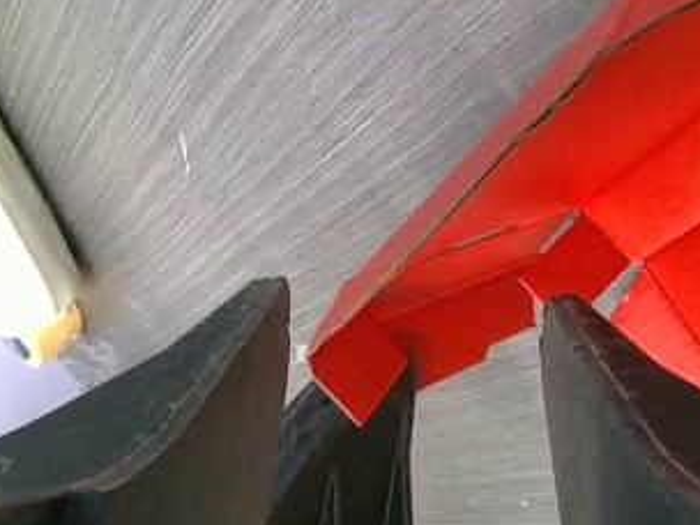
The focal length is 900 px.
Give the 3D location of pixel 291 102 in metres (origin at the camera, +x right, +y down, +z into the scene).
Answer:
(-0.021, -0.059, 0.334)

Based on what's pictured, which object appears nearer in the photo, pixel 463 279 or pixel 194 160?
pixel 463 279

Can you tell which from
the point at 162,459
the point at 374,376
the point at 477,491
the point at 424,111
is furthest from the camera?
the point at 477,491

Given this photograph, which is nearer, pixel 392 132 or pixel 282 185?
pixel 392 132

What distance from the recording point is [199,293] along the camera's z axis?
0.492 meters

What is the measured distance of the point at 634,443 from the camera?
83mm

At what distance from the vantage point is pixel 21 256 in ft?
1.843

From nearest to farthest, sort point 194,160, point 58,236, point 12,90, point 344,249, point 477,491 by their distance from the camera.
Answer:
point 344,249, point 477,491, point 194,160, point 12,90, point 58,236

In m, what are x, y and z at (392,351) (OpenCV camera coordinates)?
(0.011, 0.022, 0.226)

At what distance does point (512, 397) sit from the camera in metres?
0.332

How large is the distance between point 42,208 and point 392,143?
0.339 m

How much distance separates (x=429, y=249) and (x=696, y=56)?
0.067 meters

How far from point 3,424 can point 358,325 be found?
0.692 meters

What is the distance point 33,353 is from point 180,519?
603 mm

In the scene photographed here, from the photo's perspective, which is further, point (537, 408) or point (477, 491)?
point (477, 491)

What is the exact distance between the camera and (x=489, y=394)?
0.342m

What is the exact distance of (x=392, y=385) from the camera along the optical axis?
244 millimetres

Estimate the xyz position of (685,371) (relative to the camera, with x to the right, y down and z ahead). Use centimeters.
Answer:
(9.4, 3.1, 24.8)

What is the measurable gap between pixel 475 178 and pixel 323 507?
0.104 metres

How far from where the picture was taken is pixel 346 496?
23.8 cm

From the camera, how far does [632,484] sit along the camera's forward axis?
0.083 metres

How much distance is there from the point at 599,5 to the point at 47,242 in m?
0.439

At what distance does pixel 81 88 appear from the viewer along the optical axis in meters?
0.462
